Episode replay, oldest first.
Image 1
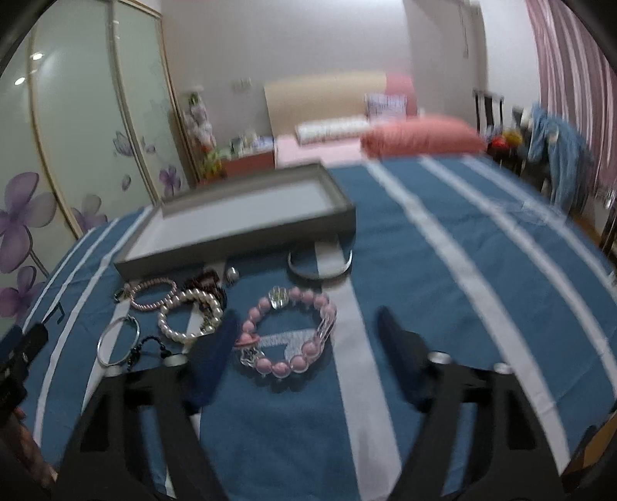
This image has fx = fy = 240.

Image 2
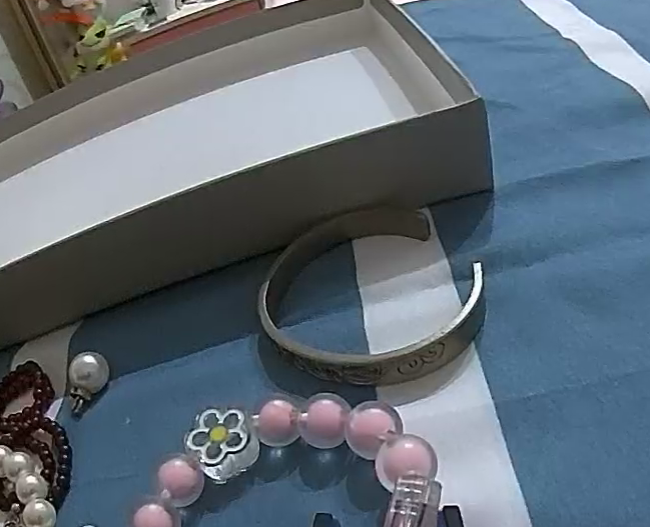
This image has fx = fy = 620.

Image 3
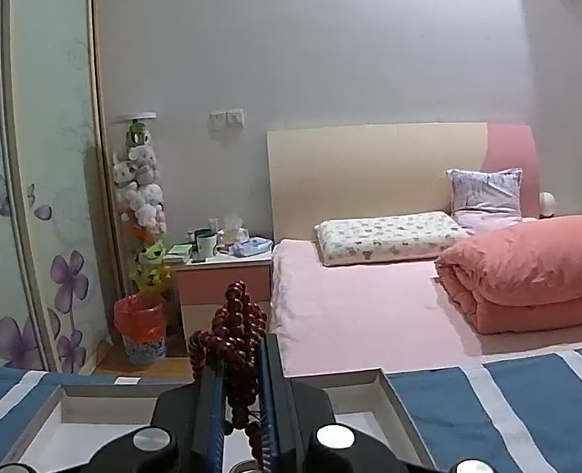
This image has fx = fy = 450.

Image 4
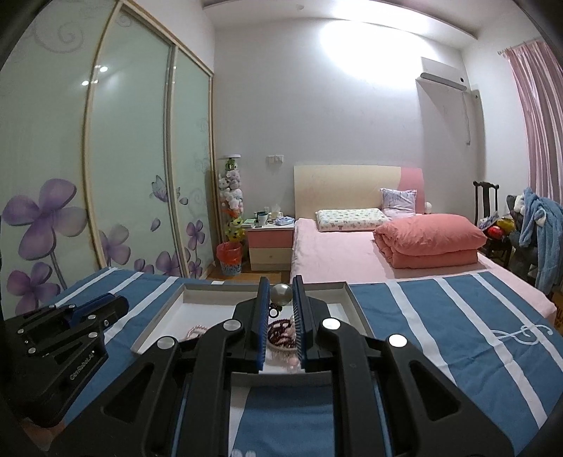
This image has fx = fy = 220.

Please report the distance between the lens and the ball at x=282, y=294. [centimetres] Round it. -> Approximately 12 cm.
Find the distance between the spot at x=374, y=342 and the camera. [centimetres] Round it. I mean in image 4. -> Approximately 7 cm.
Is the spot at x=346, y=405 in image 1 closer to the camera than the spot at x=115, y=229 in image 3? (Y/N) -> Y.
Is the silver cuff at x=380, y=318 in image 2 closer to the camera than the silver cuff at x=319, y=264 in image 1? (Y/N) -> Y.
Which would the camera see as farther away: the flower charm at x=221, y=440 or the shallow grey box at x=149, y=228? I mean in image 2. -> The shallow grey box.
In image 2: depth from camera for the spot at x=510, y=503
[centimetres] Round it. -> Approximately 12 cm.
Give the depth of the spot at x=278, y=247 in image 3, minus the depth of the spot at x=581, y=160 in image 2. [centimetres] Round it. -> 202 cm.
